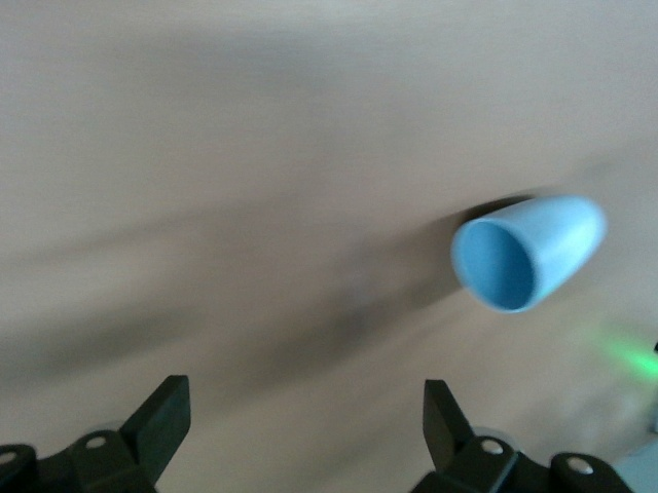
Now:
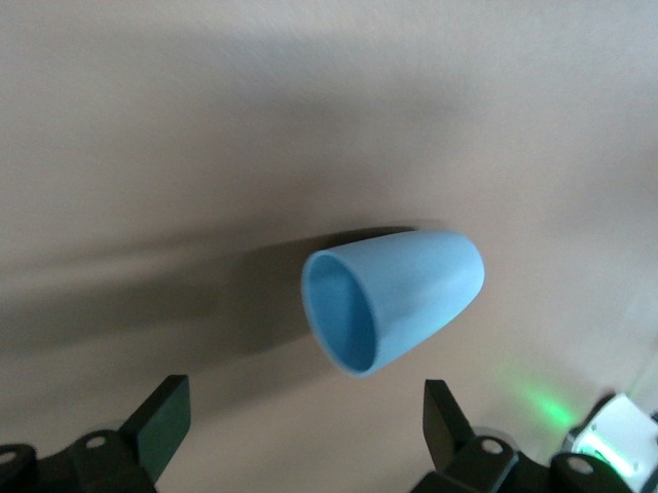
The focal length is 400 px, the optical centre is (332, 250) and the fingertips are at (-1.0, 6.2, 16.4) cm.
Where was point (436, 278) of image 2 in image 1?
[575, 231]
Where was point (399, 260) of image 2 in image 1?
[547, 219]
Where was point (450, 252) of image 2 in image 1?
[580, 209]
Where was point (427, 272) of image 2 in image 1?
[569, 226]
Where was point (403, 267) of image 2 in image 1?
[552, 224]
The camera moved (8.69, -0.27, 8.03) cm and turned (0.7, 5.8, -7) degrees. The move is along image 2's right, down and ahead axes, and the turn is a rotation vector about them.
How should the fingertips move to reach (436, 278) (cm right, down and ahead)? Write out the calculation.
Same point in image 1: (575, 231)
Lens distortion: small
With the camera's turn undone = (575, 231) rotated by (-0.7, -5.8, 7) degrees = (523, 263)
Parallax in x = 523 - 436 = 87 px
Pixels from centre = 523 - 332 = 191 px
Depth = (focal length * move right - pixels from centre * move ahead) / parallax = (400 * 8.69 - 191 * 8.03) / 87 = (3476 - 1533.73) / 87 = 1942.27 / 87 = 22.3 cm
Right of the camera = (x - centre x) * depth / focal length = (436 - 332) * 22.3 / 400 = 5.8 cm
Down from the camera = (y - centre y) * depth / focal length = (278 - 250) * 22.3 / 400 = 1.6 cm
From the fingertips = (right, down, depth) - fingertips = (5.8, 1.6, 22.3) - (-1.0, 6.2, 16.4) = (6.8, -4.6, 5.9) cm
Between the fingers? no
